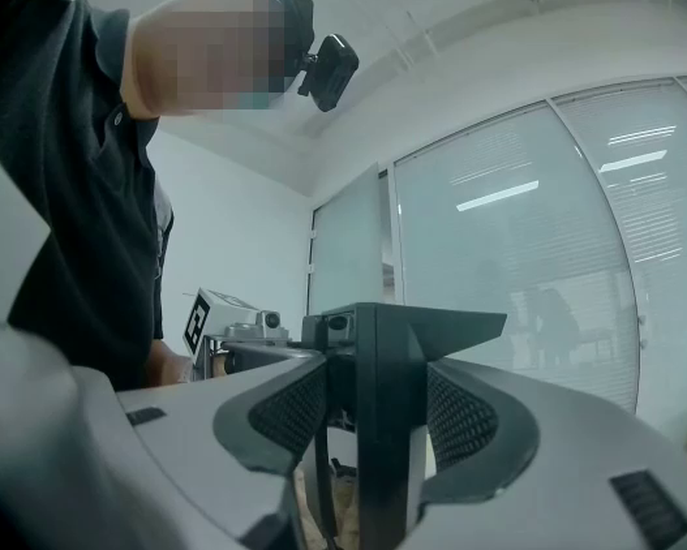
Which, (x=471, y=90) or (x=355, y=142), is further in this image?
(x=355, y=142)

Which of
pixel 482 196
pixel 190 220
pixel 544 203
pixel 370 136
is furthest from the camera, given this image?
pixel 370 136

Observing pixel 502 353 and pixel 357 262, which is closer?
pixel 502 353

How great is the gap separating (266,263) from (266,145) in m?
1.282

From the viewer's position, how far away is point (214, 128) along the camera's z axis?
1446mm

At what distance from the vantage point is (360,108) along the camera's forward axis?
1.744 meters

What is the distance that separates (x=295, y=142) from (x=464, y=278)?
2.303m

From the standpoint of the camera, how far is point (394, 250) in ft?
3.780

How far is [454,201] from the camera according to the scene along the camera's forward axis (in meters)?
0.923

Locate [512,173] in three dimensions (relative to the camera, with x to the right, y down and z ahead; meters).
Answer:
(0.834, -0.495, 0.686)

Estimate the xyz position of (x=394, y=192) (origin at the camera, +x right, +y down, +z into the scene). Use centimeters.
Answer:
(33.7, -56.1, 122.7)

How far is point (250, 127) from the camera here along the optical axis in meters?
1.696

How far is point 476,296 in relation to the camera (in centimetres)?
78.9

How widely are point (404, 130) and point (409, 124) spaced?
0.069 metres

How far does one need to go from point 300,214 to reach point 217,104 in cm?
153.5

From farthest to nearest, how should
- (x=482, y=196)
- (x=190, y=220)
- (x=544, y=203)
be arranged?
1. (x=190, y=220)
2. (x=482, y=196)
3. (x=544, y=203)

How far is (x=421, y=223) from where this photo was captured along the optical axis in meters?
1.057

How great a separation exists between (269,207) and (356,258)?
1014mm

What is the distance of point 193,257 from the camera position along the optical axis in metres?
1.290

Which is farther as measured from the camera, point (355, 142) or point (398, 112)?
point (355, 142)

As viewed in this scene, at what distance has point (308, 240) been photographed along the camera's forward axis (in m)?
1.907

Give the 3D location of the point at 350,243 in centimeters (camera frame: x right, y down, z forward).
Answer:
(4.4, -22.4, 137.2)

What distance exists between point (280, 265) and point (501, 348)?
5.404 feet
